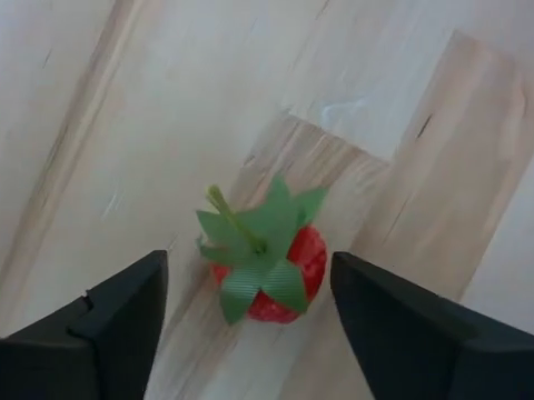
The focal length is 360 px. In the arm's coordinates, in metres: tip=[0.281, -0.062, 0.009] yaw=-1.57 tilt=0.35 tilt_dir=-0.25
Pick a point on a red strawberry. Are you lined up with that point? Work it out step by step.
Red strawberry: pixel (307, 256)
Spot straight below the gripper: (251, 266)
Gap right in the image ≈ 0.010 m
Gap up in the image ≈ 0.006 m
Image right, in the arm's axes = (cos(yaw), sin(yaw)) = (cos(-1.57), sin(-1.57)) = (0.001, -1.000)
Image up, in the arm's axes = (-sin(yaw), cos(yaw)) = (1.000, 0.001)
Move = gap right * image right + gap up * image up = 0.010 * (0.001, -1.000) + 0.006 * (1.000, 0.001) = (0.006, -0.010) m
Target = tip + move = (0.281, -0.062) + (0.006, -0.010) = (0.287, -0.072) m
Length of the move = sqrt(0.006^2 + (-0.010)^2) = 0.012 m
Lined up (within 0.02 m)? 0.012 < 0.02, so yes
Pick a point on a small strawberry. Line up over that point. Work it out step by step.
Small strawberry: pixel (267, 251)
Spot straight below the gripper: (251, 266)
Gap right in the image ≈ 0.000 m
Gap up in the image ≈ 0.007 m
Image right, in the arm's axes = (cos(yaw), sin(yaw)) = (cos(-1.57), sin(-1.57)) = (0.001, -1.000)
Image up, in the arm's axes = (-sin(yaw), cos(yaw)) = (1.000, 0.001)
Move = gap right * image right + gap up * image up = 0.000 * (0.001, -1.000) + 0.007 * (1.000, 0.001) = (0.007, 0.000) m
Target = tip + move = (0.281, -0.062) + (0.007, 0.000) = (0.288, -0.062) m
Length of the move = sqrt(0.007^2 + 0.000^2) = 0.007 m
Lined up before moving (within 0.02 m)? 0.007 < 0.02, so yes
